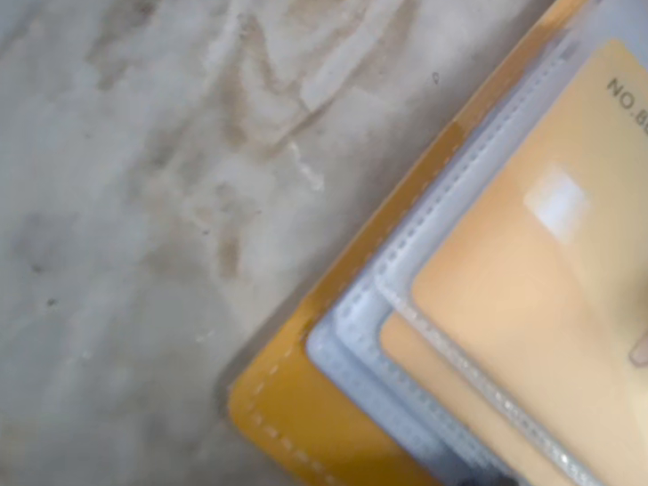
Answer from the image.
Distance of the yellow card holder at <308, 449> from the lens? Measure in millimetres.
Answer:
That's 100 millimetres.
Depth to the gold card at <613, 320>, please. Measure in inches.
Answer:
Approximately 3.6 inches.
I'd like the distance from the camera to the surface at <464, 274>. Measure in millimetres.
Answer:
Roughly 89 millimetres.
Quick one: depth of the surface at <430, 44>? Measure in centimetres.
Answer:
11.0 centimetres from the camera.
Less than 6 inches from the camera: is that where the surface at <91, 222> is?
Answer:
yes
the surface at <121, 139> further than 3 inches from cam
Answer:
yes
